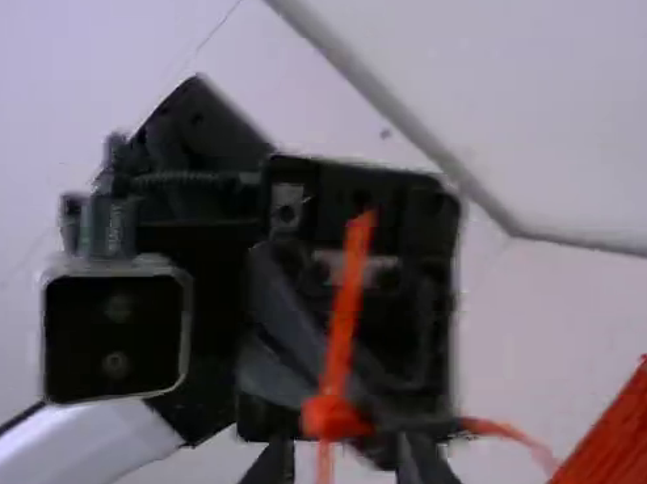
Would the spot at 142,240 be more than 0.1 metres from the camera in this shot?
Yep
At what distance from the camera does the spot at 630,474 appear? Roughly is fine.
0.45 metres
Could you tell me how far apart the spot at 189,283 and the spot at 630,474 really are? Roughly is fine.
0.48 metres
